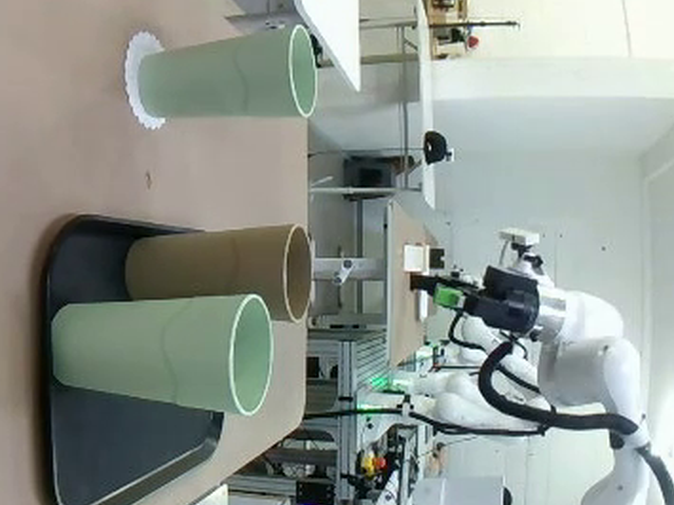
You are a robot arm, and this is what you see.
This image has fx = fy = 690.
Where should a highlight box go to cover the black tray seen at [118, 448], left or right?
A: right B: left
B: left
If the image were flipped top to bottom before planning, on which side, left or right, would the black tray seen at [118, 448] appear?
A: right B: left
B: left
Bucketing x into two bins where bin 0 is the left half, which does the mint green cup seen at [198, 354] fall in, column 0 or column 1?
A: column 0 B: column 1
A: column 0
